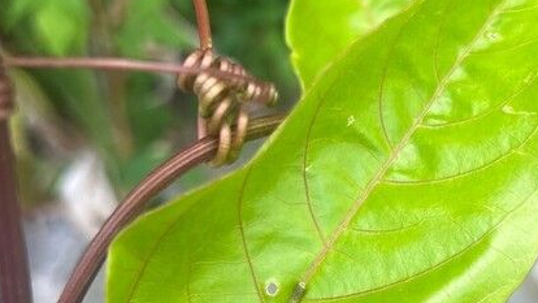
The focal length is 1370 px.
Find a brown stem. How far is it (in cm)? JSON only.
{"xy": [104, 242], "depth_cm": 21.4}
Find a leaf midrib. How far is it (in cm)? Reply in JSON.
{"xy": [321, 259], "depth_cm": 23.0}
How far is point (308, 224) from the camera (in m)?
0.230
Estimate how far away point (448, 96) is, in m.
0.229
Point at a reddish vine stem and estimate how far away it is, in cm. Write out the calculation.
Pixel: (113, 66)
Endpoints: (1, 59), (246, 79)
Size in the image = sqrt((246 - 1)**2 + (79 - 59)**2) = 246 px
Physical size ~ 3.8 cm
Distance from the camera = focal length * physical size / size in the image = 1370 * 3.8 / 246 = 21.2 cm
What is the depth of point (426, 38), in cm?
22.3
